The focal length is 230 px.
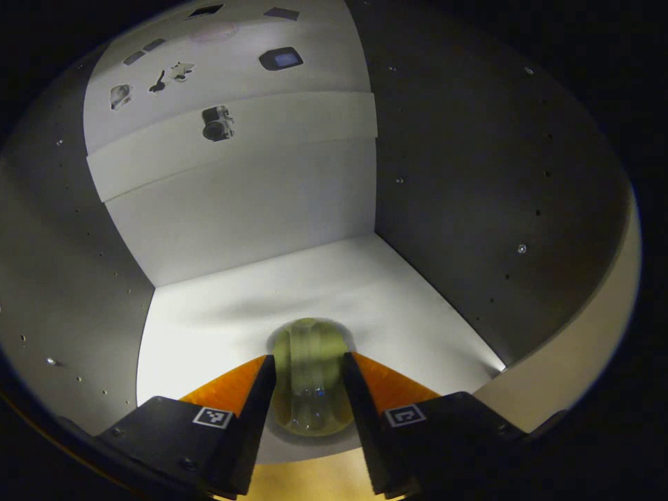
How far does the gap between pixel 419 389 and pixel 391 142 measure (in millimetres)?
263

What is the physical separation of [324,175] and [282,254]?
139mm

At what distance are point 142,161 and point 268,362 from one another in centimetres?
26.5

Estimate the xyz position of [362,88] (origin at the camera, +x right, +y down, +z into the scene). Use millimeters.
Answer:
(44, -232, 208)

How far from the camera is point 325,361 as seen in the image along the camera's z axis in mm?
135

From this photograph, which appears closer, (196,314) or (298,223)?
(196,314)

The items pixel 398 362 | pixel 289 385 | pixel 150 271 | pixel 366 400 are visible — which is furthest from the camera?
pixel 150 271

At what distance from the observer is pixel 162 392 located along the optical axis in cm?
12.6

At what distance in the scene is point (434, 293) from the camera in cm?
23.5

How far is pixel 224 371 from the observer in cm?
16.3

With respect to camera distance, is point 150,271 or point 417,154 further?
point 150,271

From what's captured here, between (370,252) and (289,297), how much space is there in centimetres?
13.4

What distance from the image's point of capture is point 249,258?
29.5 cm

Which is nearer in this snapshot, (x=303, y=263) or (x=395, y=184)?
(x=395, y=184)

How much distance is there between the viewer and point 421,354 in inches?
6.83

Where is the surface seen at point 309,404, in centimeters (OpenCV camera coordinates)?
(-1.1, 10.5, 10.2)

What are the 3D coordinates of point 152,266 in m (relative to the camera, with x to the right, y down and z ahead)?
(-0.249, 0.026, 0.233)

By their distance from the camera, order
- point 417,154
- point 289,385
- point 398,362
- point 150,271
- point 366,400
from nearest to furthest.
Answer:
1. point 366,400
2. point 289,385
3. point 398,362
4. point 417,154
5. point 150,271

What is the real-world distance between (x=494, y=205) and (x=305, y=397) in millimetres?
199

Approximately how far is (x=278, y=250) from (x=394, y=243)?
16.4cm

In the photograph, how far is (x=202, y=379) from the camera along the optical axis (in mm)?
151

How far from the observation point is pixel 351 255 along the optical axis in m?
0.311

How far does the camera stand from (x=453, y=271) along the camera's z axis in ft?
0.657
